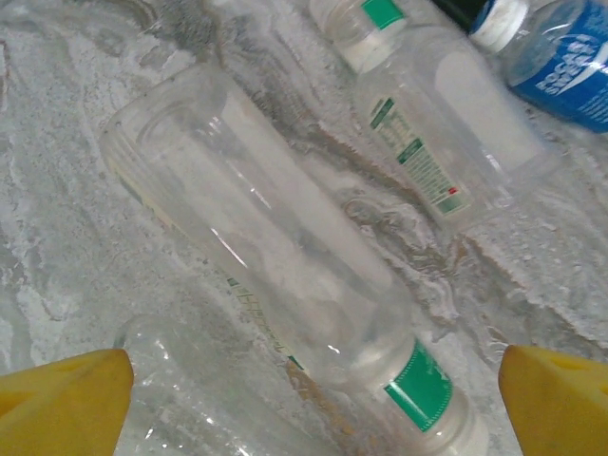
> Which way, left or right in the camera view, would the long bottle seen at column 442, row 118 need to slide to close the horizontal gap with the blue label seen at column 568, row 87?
Right
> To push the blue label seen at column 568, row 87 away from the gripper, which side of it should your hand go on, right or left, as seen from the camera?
Left
